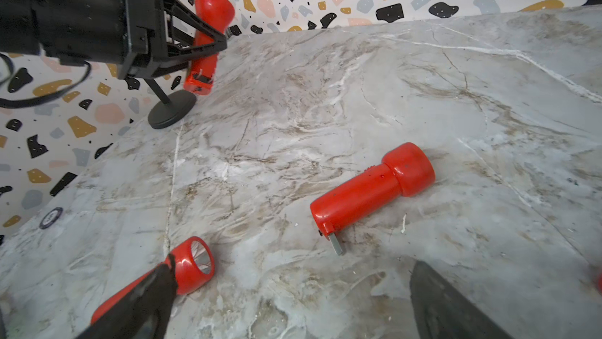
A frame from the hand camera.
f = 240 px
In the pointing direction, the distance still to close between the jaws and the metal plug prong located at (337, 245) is 3.9 in.
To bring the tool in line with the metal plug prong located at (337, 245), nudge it right.
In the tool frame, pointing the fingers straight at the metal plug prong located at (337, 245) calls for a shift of 1.6 in to the right and 3.9 in down.
